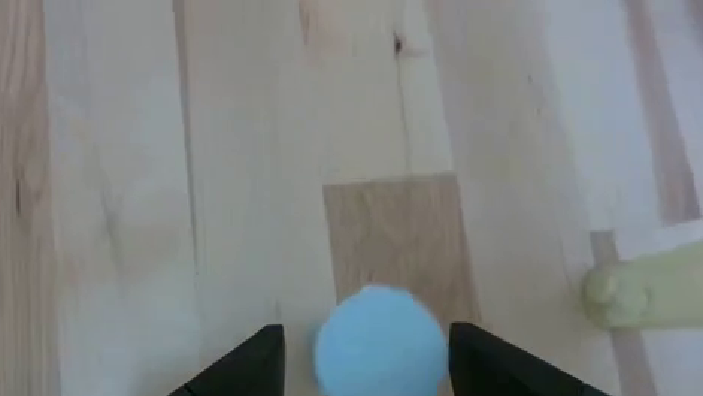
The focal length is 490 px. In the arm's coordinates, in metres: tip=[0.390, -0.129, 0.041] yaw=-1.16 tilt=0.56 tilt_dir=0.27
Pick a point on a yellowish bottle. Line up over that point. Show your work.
Yellowish bottle: at (697, 280)
Spot straight below the gripper: (367, 347)
Gap right in the picture ≈ 0.082 m
Gap up in the picture ≈ 0.016 m
Picture right, in the arm's axes = (cos(yaw), sin(yaw)) = (cos(-1.16), sin(-1.16)) = (0.399, -0.917)
Picture up, in the arm's axes = (-sin(yaw), cos(yaw)) = (0.917, 0.399)
Move = gap right × picture right + gap up × picture up = 0.082 × (0.399, -0.917) + 0.016 × (0.917, 0.399) = (0.047, -0.069) m
Target = tip + move = (0.390, -0.129) + (0.047, -0.069) = (0.437, -0.198) m
Distance to move = √(0.047² + (-0.069)²) = 0.083 m
Lined up already (within 0.02 m)? 0.083 ≥ 0.02, so no
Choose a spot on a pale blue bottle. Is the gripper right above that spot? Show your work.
Pale blue bottle: at (381, 356)
Spot straight below the gripper: (367, 347)
Gap right in the picture ≈ 0.000 m
Gap up in the picture ≈ -0.002 m
Picture right, in the arm's axes = (cos(yaw), sin(yaw)) = (cos(-1.16), sin(-1.16)) = (0.399, -0.917)
Picture up, in the arm's axes = (-sin(yaw), cos(yaw)) = (0.917, 0.399)
Move = gap right × picture right + gap up × picture up = 0.000 × (0.399, -0.917) + (-0.002) × (0.917, 0.399) = (-0.002, -0.001) m
Target = tip + move = (0.390, -0.129) + (-0.002, -0.001) = (0.388, -0.130) m
Distance to move = √((-0.002)² + (-0.001)²) = 0.002 m
Lined up (within 0.02 m)? 0.002 < 0.02, so yes
